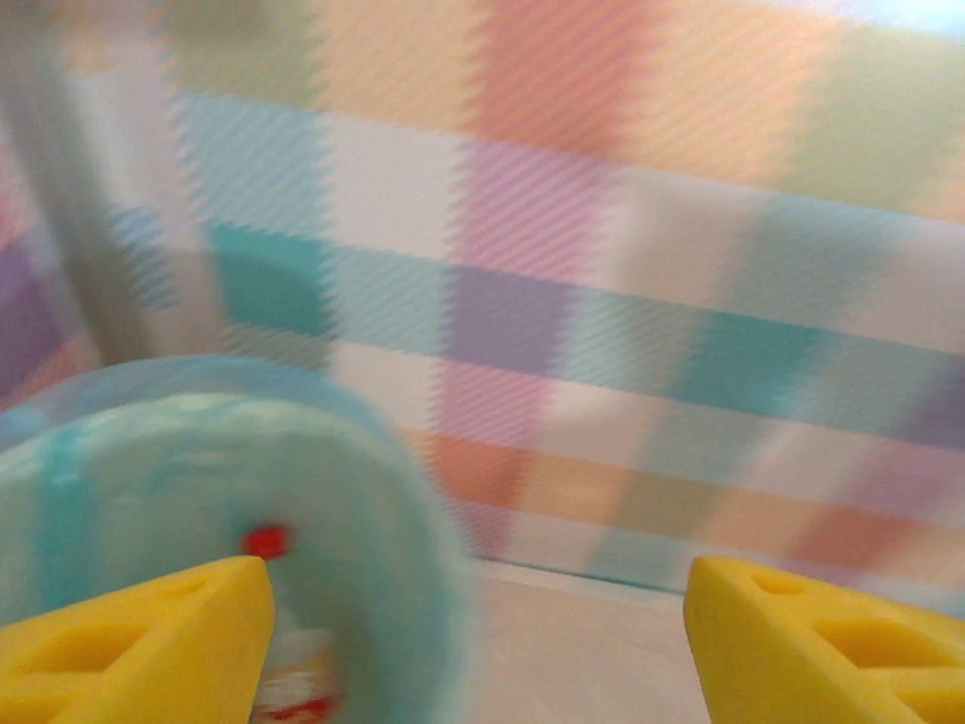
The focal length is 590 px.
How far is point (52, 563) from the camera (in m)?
0.331
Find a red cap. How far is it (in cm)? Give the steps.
Position in the image: (266, 542)
Opposite edges: (243, 543), (287, 543)
Size in the image = 287 - 243 = 44 px
Actual size ≈ 3.1 cm
Depth = focal length * actual size / size in the image = 590 * 3.1 / 44 = 41.6 cm
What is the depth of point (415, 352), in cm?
46.1
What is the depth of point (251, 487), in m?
0.382
